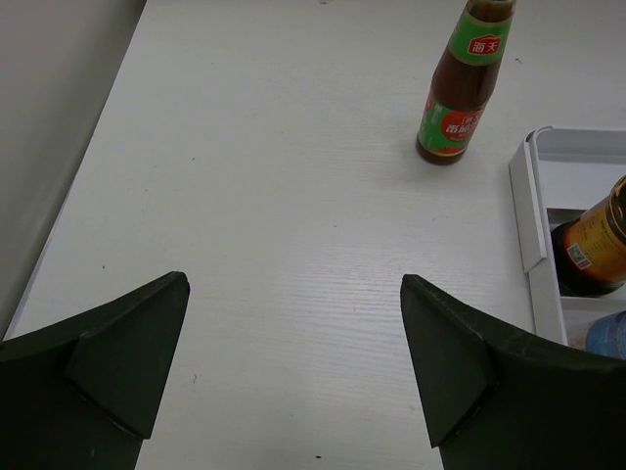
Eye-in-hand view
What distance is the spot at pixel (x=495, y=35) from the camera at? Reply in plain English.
The camera depth at the spot at pixel (x=495, y=35) is 27.3 centimeters.
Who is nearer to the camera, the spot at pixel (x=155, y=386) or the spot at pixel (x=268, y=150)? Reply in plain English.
Comparing the spot at pixel (x=155, y=386) and the spot at pixel (x=268, y=150), the smaller distance from the camera belongs to the spot at pixel (x=155, y=386).
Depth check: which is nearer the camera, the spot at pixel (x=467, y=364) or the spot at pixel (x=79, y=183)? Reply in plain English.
Looking at the spot at pixel (x=467, y=364) and the spot at pixel (x=79, y=183), what sits nearer the lens is the spot at pixel (x=467, y=364).
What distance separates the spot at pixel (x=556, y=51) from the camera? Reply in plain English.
The camera depth at the spot at pixel (x=556, y=51) is 45.4 centimeters.
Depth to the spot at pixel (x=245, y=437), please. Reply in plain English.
In this image, the depth of the spot at pixel (x=245, y=437) is roughly 31.5 centimeters.
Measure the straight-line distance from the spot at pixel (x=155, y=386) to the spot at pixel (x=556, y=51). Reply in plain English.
Measured point to point, the spot at pixel (x=155, y=386) and the spot at pixel (x=556, y=51) are 55.3 centimeters apart.
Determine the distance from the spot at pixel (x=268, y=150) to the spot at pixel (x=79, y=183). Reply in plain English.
The vector from the spot at pixel (x=268, y=150) to the spot at pixel (x=79, y=183) has a length of 22.0 centimeters.
